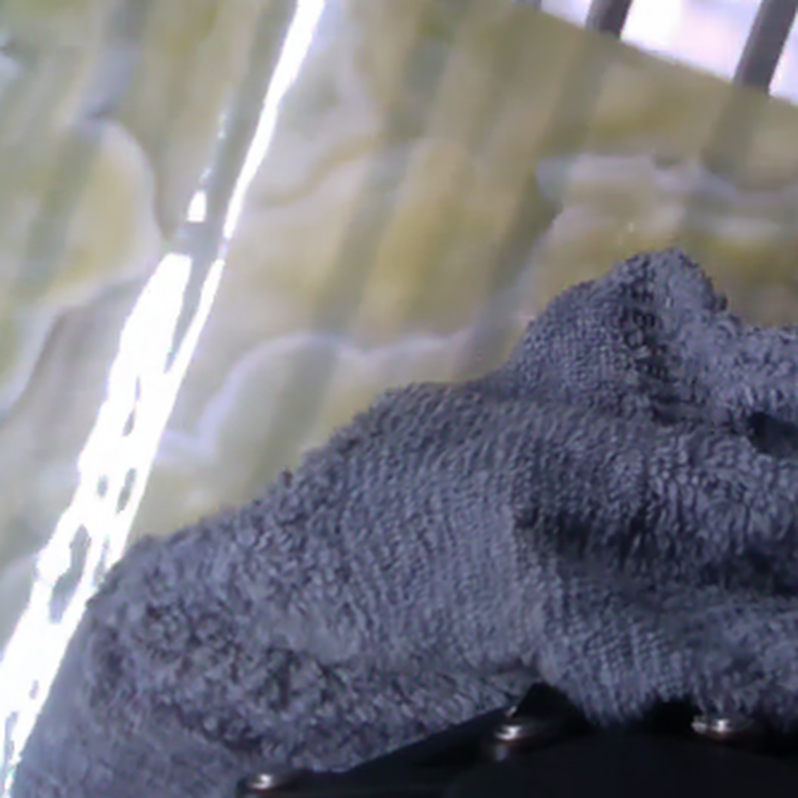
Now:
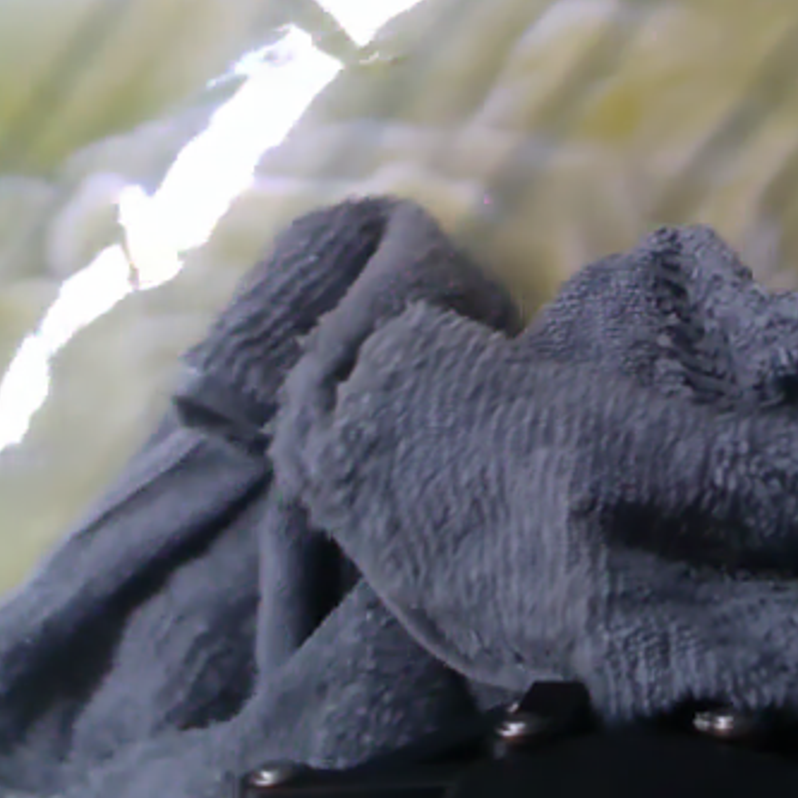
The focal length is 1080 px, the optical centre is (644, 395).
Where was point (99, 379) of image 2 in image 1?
out of view
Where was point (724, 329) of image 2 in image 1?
moved
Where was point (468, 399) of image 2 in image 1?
moved
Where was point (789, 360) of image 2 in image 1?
moved
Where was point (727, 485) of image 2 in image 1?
moved
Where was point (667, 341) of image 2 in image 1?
moved
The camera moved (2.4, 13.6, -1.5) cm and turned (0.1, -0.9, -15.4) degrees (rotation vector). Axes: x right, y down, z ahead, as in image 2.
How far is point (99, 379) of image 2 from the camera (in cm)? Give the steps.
Same point in image 1: out of view, so can't triangulate
Depth ≈ 29.1 cm
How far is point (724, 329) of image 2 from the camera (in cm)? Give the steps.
Same point in image 1: it moved, so can't triangulate
Depth ≈ 19.0 cm
